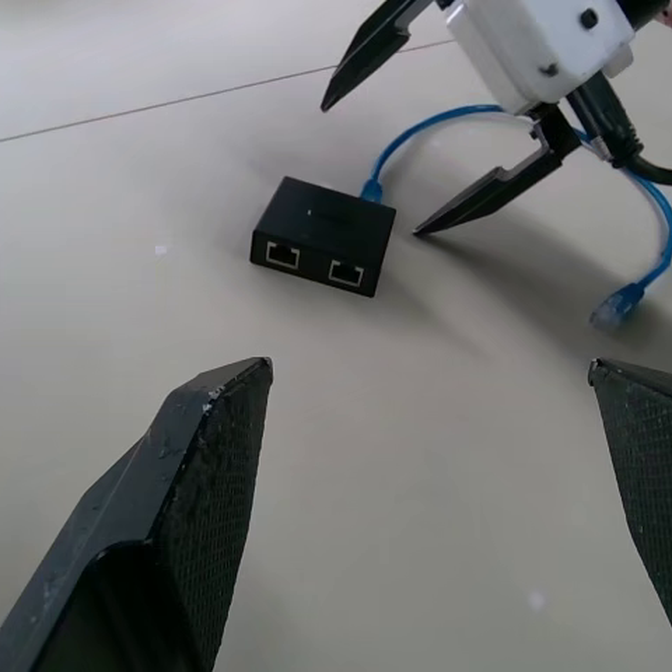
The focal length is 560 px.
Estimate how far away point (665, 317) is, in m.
0.261
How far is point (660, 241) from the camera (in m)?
0.311
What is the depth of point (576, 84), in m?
0.178
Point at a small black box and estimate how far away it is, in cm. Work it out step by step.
Location: (318, 234)
Opposite edges: (262, 217), (384, 253)
Apparent size = √((384 − 262)² + (253 − 217)²) = 127 px
Real size ≈ 5.3 cm
Distance from the camera = focal length × real size ÷ apparent size = 560 × 5.3 ÷ 127 = 23.4 cm
